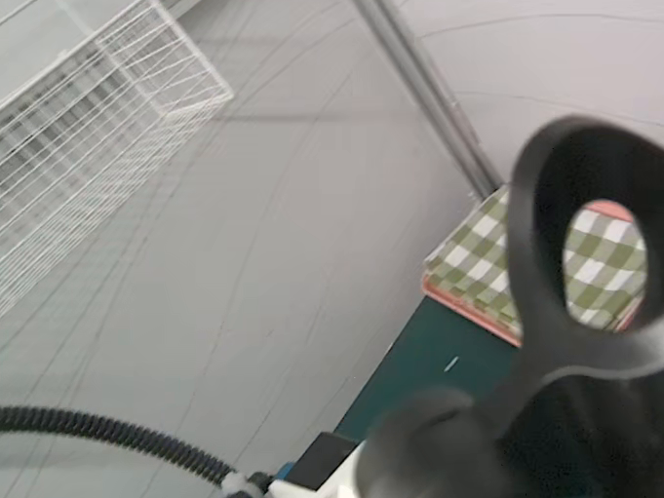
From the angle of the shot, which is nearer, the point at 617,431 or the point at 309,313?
the point at 617,431

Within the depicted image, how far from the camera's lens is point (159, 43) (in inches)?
25.20

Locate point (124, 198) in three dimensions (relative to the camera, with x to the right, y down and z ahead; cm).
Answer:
(-17.4, -4.1, 64.5)

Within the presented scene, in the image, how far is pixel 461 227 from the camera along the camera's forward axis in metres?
0.81

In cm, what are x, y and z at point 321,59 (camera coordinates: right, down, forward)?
(-0.4, -19.7, 76.2)

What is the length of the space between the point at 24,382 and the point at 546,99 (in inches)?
22.20

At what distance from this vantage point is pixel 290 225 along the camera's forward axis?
0.75 meters

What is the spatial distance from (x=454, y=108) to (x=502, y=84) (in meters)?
0.09

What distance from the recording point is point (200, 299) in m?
0.71

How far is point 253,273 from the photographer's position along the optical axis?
2.400 ft

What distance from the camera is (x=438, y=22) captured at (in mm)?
748

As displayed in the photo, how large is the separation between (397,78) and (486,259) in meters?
0.24

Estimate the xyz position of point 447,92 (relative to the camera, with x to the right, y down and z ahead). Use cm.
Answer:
(14.9, -18.4, 81.7)

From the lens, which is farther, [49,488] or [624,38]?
[49,488]

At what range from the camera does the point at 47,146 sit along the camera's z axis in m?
0.62

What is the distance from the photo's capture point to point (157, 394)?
2.256 feet

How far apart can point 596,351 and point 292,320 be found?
0.68m

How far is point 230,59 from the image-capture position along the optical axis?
28.05 inches

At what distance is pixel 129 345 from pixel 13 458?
0.12m

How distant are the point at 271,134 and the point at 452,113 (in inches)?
9.33

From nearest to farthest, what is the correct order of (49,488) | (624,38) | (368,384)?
(624,38) → (49,488) → (368,384)

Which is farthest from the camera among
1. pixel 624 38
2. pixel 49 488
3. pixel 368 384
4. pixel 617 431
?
pixel 368 384
